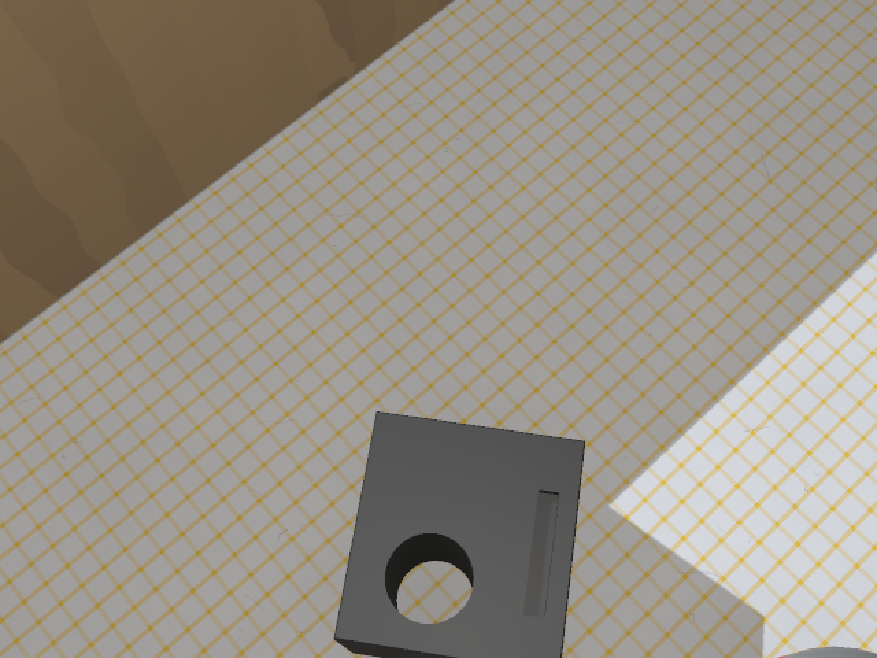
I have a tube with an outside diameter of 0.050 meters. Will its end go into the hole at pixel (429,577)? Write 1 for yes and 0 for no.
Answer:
0
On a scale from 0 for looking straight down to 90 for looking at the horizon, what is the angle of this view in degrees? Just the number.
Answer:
22
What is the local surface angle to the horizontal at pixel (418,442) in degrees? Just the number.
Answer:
0
